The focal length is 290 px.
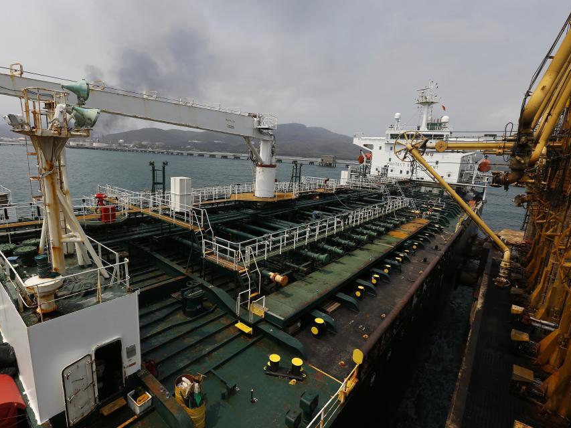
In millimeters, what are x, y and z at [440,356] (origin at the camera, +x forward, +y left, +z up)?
(19992, -10249, -9468)

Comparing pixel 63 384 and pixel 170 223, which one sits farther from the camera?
pixel 170 223

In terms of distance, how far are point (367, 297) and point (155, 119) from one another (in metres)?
14.8

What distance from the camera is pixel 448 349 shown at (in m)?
20.8

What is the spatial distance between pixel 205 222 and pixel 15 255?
28.1 feet

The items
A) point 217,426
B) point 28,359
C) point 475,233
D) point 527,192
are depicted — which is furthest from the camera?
point 475,233

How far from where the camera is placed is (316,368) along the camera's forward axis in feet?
33.2

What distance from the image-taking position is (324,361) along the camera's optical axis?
34.3ft

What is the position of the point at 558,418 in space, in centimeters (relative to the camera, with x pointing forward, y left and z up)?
(1013, -903, -680)

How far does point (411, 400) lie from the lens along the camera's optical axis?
52.5ft

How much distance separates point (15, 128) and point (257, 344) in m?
10.0

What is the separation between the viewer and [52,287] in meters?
6.49

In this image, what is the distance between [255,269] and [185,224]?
4168mm

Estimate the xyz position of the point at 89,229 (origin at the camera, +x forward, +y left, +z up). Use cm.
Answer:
(1453, 1000, -77)

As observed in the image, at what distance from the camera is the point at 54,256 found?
8270 mm

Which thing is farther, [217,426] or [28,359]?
[217,426]

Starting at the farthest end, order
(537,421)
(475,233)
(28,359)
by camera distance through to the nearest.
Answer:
(475,233), (537,421), (28,359)

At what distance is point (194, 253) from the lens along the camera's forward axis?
1517 centimetres

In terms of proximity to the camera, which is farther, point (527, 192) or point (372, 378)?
point (527, 192)

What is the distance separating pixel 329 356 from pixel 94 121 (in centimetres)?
1077

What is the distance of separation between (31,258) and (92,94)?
7.77 metres

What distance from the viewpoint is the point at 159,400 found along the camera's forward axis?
754 cm

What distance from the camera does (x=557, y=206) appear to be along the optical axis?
673 inches
